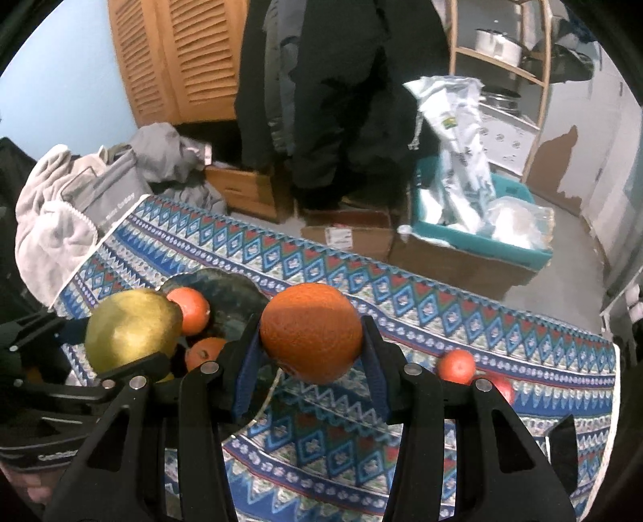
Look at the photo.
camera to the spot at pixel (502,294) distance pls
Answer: 49.3 centimetres
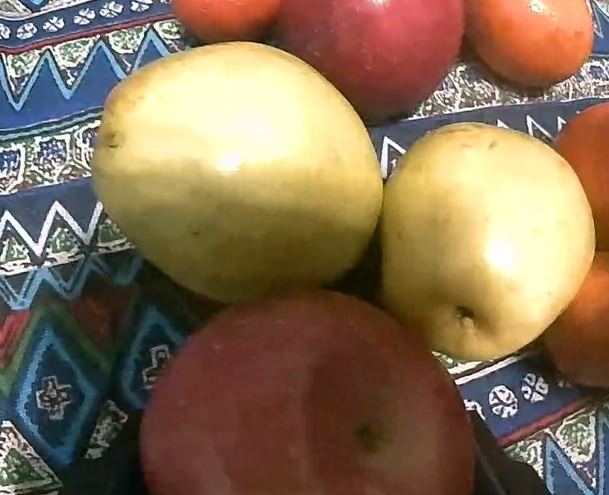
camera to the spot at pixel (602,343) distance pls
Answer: 11.4 centimetres
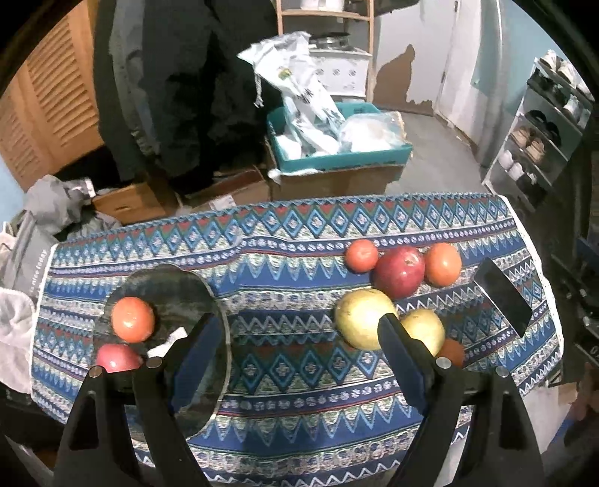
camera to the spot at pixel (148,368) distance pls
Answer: 6.3 centimetres
